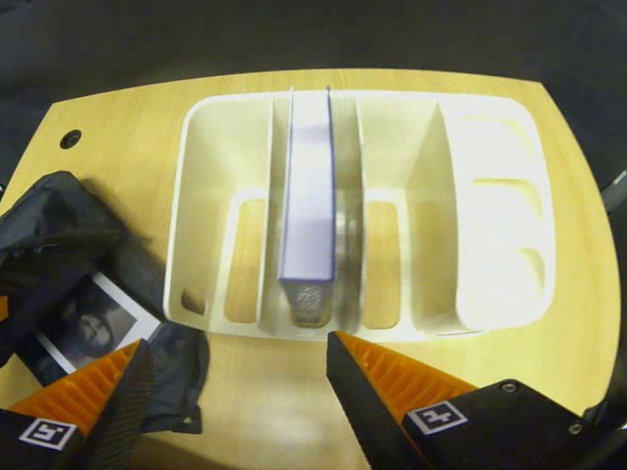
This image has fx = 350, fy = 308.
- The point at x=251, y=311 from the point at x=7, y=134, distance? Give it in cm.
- about 86.7 cm
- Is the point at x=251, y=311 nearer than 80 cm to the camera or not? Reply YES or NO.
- YES
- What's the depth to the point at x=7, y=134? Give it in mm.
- about 592 mm
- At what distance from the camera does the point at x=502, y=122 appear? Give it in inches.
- about 10.9 in
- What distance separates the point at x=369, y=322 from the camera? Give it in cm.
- about 36.6 cm
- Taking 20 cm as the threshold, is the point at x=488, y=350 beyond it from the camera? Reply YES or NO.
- YES
